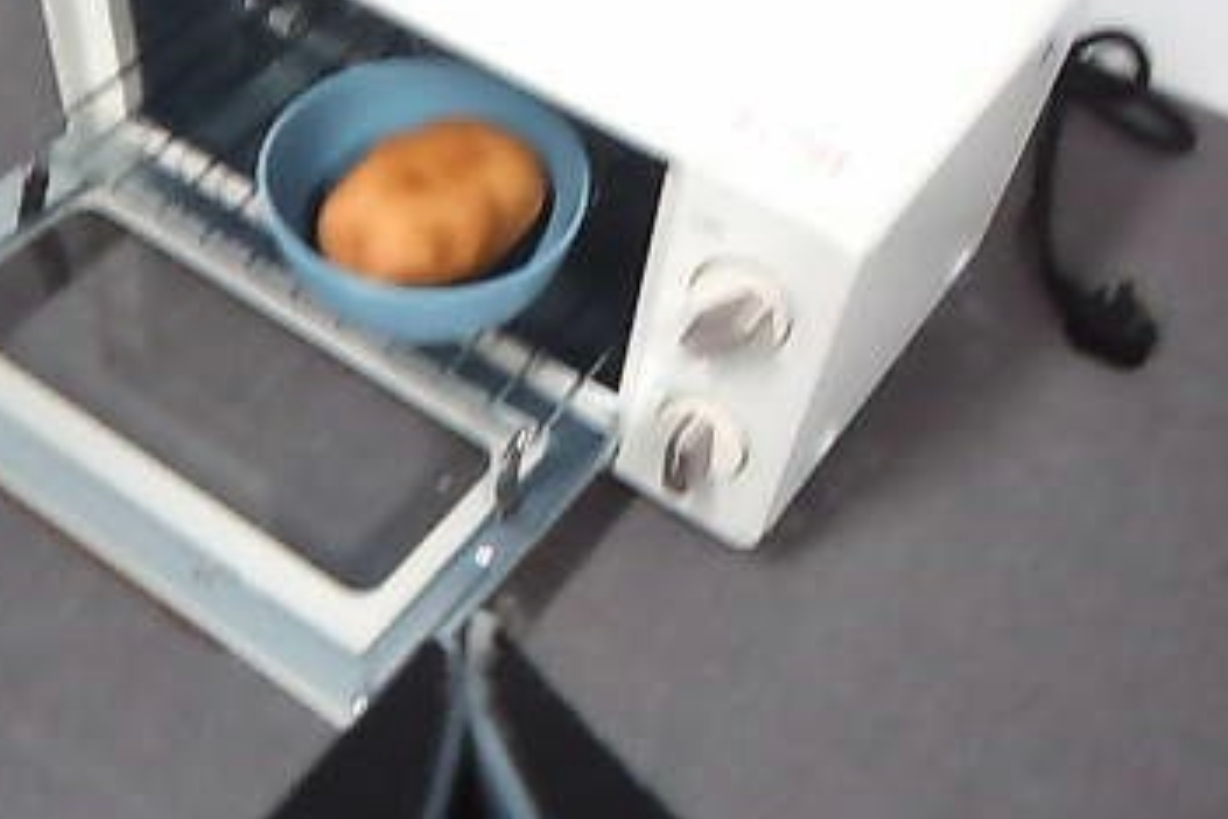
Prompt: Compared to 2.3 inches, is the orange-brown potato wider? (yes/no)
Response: Yes.

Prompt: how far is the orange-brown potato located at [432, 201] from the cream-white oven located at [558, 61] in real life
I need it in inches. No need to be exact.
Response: 3

